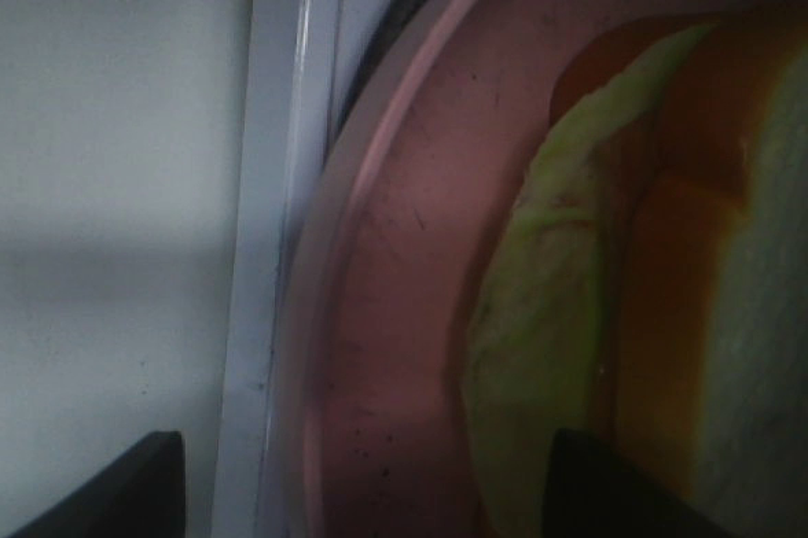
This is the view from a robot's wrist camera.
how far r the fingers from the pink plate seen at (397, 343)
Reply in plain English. Around 1.5 in, I'd say.
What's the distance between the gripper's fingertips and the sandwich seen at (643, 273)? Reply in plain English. Around 2.8 in, I'd say.
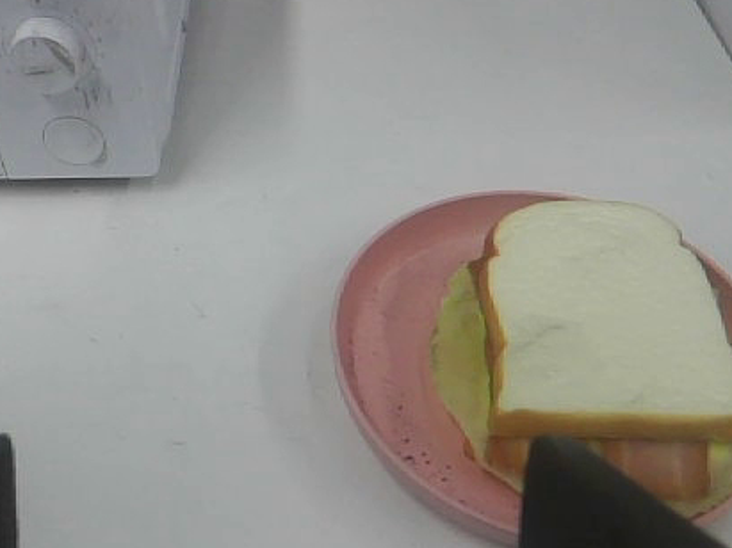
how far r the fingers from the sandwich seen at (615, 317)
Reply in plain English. Around 12.8 in, I'd say.
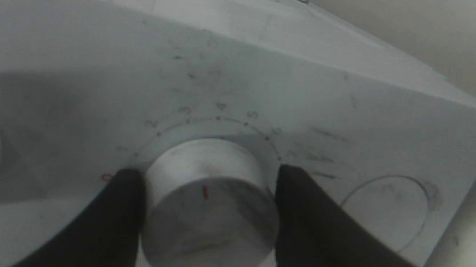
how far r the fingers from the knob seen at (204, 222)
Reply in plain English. Around 0.4 in, I'd say.
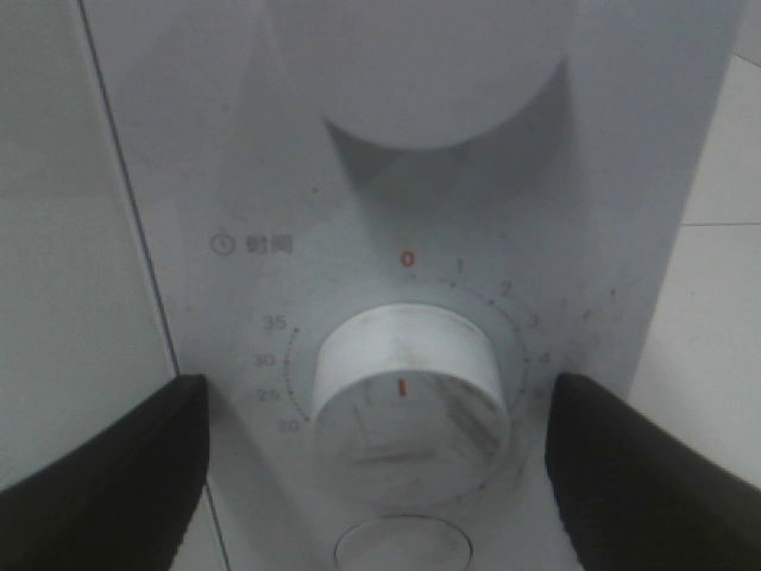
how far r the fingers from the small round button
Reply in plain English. Around 2.1 in, I'd say.
